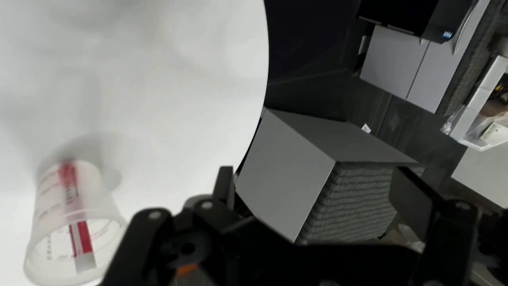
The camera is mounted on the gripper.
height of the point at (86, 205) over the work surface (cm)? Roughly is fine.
8
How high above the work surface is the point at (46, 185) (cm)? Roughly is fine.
2
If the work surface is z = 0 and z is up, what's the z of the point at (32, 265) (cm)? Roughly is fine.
9
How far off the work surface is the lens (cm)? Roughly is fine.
32
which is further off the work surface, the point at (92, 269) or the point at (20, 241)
point at (92, 269)
